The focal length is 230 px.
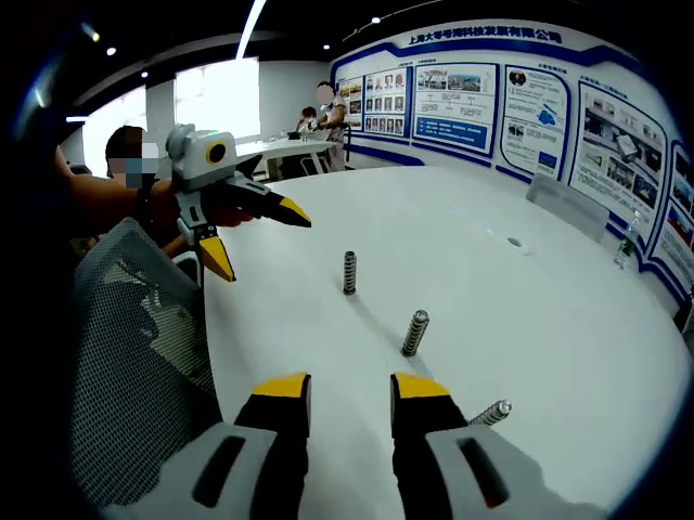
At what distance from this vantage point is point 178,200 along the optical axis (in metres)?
0.193

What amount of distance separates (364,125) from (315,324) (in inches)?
156.88

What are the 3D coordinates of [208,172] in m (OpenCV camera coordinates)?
(-0.161, -0.107, 0.206)

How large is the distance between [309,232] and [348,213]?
117 millimetres

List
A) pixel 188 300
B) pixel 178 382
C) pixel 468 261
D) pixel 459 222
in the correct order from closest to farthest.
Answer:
1. pixel 178 382
2. pixel 188 300
3. pixel 468 261
4. pixel 459 222

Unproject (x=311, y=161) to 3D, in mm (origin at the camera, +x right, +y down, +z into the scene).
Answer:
(-432, -1158, 2284)

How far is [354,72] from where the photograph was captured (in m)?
2.982

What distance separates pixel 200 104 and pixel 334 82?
2.723 m

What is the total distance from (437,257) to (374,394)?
0.258 meters

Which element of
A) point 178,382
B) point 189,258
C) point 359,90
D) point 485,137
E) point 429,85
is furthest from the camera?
point 359,90

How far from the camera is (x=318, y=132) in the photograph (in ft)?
7.983

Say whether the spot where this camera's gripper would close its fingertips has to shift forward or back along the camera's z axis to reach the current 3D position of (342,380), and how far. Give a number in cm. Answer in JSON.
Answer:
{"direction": "forward", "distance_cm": 7.0}

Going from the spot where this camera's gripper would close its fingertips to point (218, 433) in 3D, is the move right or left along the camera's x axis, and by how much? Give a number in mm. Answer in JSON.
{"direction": "left", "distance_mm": 46}

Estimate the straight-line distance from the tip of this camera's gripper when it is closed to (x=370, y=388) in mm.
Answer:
81

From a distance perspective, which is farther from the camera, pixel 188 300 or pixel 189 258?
pixel 189 258

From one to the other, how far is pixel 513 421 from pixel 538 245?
1.534 ft

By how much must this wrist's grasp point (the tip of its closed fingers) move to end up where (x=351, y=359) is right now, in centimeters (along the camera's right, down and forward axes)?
(-0.3, 2.9, 8.9)

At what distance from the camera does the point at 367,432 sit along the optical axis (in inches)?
6.01

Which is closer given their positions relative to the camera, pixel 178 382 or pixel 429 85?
pixel 178 382

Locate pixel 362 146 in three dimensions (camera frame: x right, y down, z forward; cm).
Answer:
(20.0, -213.6, 362.9)

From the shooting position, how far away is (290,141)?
2.585 m

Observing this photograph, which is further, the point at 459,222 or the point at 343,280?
the point at 459,222

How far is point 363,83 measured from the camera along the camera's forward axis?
2934 mm

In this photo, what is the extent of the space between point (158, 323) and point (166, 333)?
1.4 centimetres

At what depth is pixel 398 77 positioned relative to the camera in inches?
90.75

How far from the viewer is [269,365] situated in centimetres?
20.4

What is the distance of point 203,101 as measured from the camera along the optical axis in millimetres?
2693
